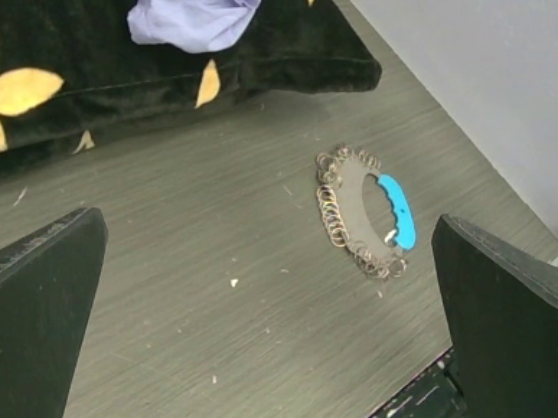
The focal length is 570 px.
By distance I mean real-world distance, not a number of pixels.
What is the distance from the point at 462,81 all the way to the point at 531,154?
0.557 feet

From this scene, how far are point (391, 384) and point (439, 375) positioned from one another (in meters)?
0.067

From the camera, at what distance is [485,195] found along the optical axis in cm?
87.5

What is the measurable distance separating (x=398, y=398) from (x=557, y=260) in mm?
389

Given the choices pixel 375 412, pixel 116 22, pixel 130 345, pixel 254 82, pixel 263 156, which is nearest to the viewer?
pixel 116 22

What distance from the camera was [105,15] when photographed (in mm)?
507

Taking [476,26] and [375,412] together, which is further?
[476,26]

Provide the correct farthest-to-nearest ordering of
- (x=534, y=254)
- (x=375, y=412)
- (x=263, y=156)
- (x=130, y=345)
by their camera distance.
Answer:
(x=534, y=254) > (x=263, y=156) > (x=375, y=412) > (x=130, y=345)

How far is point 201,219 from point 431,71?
1.833 feet

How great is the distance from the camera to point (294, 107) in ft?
2.668

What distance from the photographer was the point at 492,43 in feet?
2.963

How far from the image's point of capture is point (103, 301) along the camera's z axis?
0.564 meters

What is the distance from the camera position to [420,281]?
2.405 feet

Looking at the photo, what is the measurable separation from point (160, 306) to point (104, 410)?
0.363ft

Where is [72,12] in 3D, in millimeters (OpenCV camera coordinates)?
(-184, -175, 488)

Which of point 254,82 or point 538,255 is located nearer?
point 254,82

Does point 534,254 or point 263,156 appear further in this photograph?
point 534,254

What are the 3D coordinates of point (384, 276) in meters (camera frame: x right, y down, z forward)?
(0.131, 0.082, 0.714)

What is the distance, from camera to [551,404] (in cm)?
8.9

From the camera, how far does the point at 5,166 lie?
53.6 centimetres

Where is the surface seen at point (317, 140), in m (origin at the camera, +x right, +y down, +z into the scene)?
(0.055, -0.098, 0.796)

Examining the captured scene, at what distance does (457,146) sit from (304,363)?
0.481 m

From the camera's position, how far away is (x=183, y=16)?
0.511m
